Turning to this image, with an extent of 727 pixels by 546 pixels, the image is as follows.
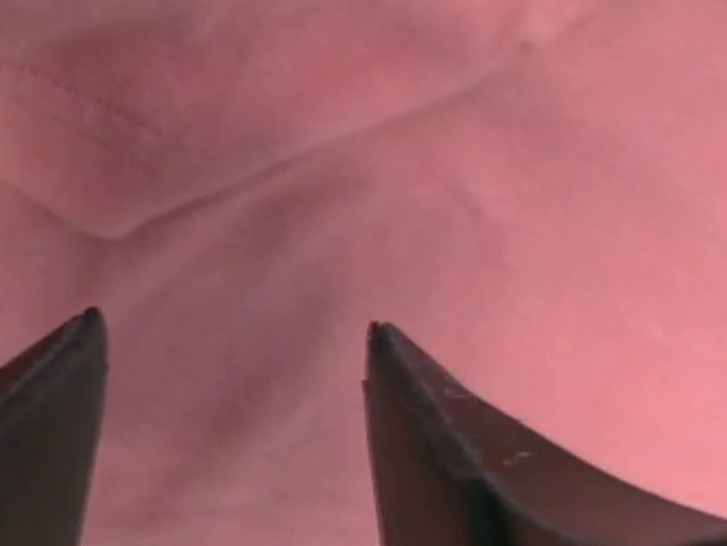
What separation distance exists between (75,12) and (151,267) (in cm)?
5.2

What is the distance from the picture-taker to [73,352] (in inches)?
4.83

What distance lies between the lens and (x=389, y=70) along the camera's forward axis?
0.558ft

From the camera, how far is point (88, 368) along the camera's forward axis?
5.26 inches

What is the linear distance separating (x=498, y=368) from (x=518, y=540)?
0.492 feet

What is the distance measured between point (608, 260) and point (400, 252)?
0.179 ft

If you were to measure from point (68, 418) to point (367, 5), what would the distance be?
0.094 m

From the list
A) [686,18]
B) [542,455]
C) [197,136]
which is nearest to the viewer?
[542,455]

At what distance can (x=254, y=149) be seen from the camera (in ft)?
0.544

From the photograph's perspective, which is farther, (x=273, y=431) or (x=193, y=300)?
(x=273, y=431)

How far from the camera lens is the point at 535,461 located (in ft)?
0.292

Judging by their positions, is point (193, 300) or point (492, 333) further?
point (492, 333)

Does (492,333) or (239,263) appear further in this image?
(492,333)

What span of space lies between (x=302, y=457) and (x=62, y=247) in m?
0.077

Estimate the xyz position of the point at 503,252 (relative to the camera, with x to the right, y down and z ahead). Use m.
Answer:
(0.031, -0.005, 0.199)

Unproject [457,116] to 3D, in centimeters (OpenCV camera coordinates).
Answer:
(1.9, -3.3, 18.0)

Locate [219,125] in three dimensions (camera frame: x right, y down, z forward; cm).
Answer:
(-2.8, -2.8, 16.1)

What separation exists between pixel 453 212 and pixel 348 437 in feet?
0.192

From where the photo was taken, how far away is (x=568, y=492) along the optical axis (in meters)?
0.080

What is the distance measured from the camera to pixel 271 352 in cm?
18.6

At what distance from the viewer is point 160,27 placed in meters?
0.150

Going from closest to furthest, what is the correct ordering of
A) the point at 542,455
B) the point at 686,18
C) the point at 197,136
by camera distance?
1. the point at 542,455
2. the point at 197,136
3. the point at 686,18

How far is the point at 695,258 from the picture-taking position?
0.221 m
